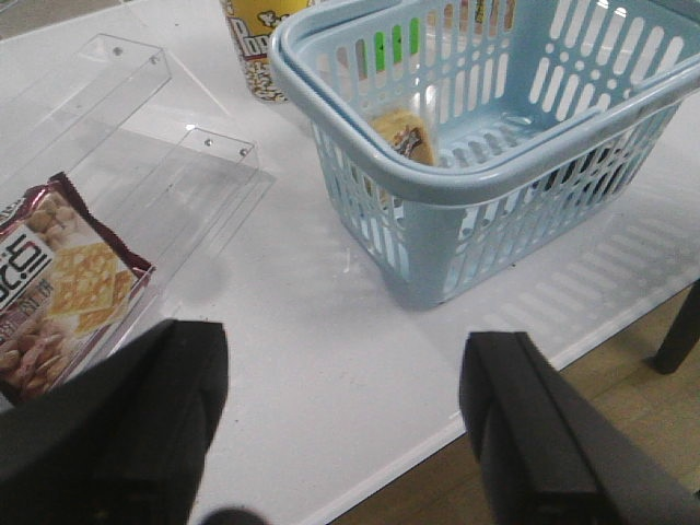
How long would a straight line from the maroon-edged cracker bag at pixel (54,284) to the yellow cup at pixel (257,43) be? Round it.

33cm

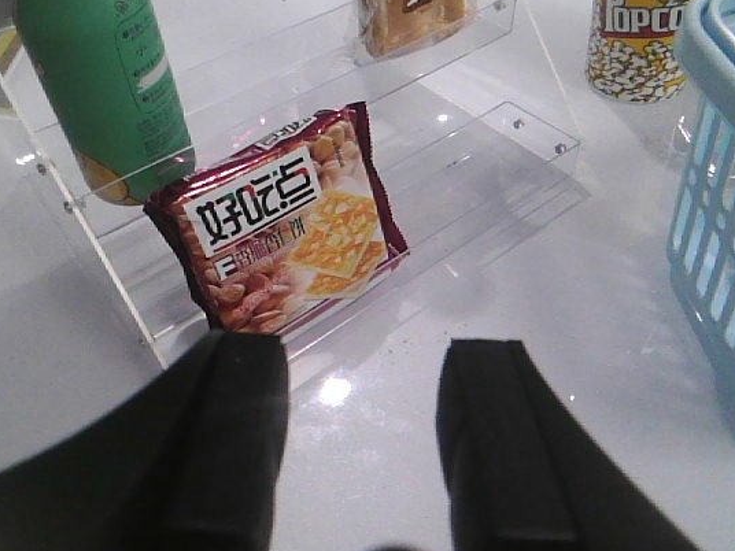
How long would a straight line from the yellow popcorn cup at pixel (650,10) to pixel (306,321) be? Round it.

37cm

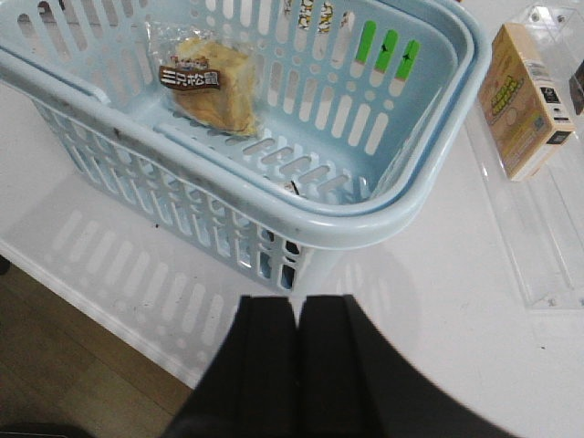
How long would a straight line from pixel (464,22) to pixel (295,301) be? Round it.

25cm

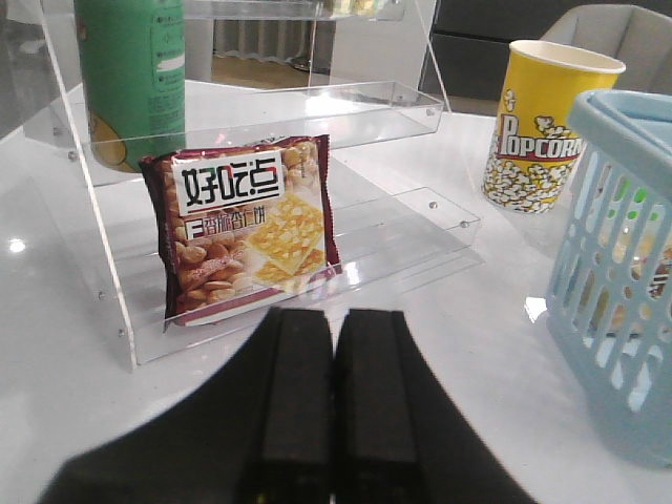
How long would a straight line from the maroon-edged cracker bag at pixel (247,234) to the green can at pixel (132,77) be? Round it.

13cm

